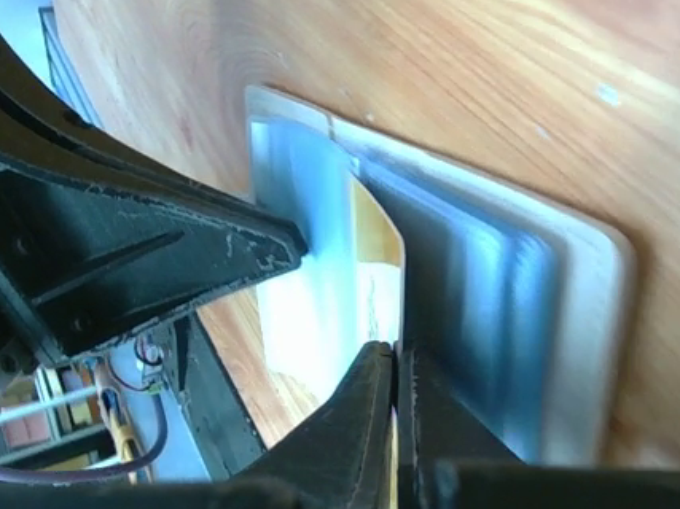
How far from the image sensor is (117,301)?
0.220m

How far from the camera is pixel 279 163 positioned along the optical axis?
0.709ft

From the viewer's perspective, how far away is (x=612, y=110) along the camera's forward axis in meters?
0.104

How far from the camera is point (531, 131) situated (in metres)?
0.122

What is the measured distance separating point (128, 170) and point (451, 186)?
10.9 cm

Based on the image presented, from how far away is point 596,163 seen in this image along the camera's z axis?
4.31 inches

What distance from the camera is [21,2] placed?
2.117 ft

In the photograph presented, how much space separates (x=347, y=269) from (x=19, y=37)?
60.2 centimetres

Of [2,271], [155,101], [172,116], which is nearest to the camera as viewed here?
[2,271]

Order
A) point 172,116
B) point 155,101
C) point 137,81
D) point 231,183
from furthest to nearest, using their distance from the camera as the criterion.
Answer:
point 137,81, point 155,101, point 172,116, point 231,183

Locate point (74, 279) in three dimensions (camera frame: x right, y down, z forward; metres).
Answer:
(-0.078, 0.007, 0.208)

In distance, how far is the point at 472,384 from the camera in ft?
0.464

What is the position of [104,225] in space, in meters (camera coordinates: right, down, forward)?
(-0.068, -0.008, 0.206)

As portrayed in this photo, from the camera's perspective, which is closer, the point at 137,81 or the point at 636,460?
the point at 636,460

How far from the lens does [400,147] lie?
15.9 centimetres

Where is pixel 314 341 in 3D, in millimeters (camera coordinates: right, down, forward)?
(-8, 28, 224)

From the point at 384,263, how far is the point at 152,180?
0.285 feet

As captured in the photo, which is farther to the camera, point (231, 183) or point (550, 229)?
point (231, 183)

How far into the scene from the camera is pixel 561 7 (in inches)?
4.28

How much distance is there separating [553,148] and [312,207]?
9.6 centimetres

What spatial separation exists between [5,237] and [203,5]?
11.7 cm

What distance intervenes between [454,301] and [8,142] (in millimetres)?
131

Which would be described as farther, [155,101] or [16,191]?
[155,101]
